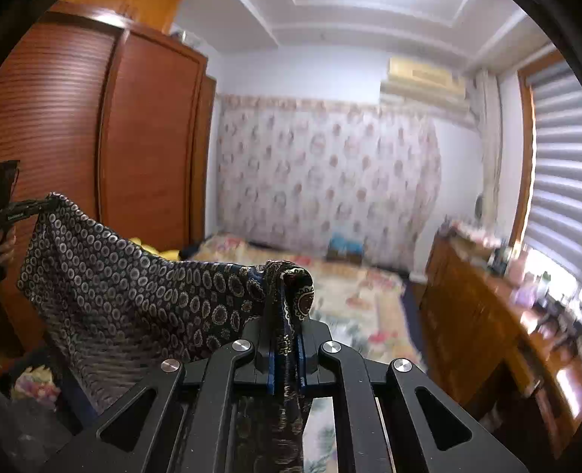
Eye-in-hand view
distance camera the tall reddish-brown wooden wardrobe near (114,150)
It's roughly 81.8 centimetres from the lens.
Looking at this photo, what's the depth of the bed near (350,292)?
128.5 centimetres or so.
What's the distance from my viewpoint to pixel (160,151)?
I'd estimate 113.1 centimetres.
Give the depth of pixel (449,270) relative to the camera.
It's about 154.2 centimetres away.
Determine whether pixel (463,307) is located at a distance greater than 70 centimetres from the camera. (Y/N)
Y
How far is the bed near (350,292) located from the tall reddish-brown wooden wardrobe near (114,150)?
Roughly 148.8 centimetres in a straight line.
